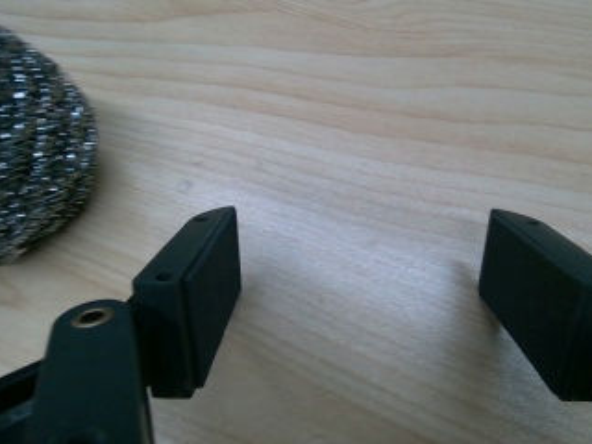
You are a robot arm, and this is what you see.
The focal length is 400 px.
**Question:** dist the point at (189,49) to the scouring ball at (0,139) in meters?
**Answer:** 0.082 m.

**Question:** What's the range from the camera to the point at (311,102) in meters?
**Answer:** 0.137 m.

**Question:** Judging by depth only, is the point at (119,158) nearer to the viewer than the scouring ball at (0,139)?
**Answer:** No.

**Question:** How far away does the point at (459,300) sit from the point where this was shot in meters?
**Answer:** 0.100 m.

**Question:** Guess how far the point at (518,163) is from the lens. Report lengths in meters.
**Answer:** 0.119 m.

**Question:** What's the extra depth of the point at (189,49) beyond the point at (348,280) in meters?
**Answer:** 0.049 m.

